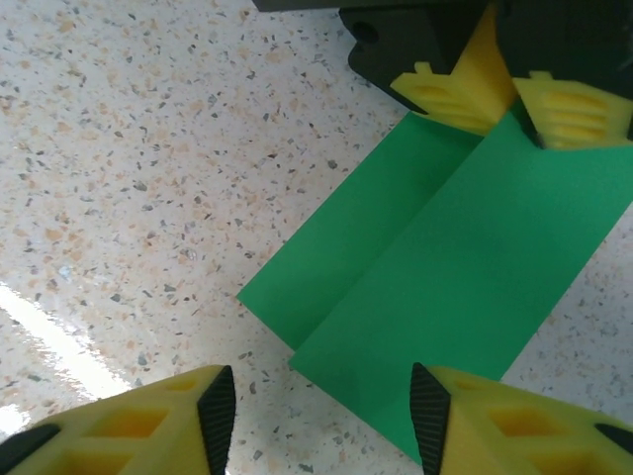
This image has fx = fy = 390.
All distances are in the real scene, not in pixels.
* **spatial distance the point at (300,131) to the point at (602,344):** 15.1 cm
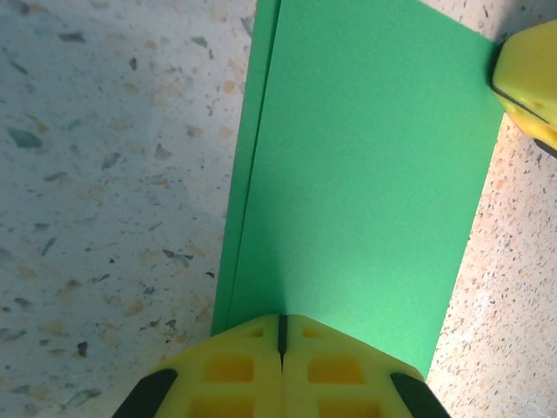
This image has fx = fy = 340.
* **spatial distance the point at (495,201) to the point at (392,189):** 6.2 cm
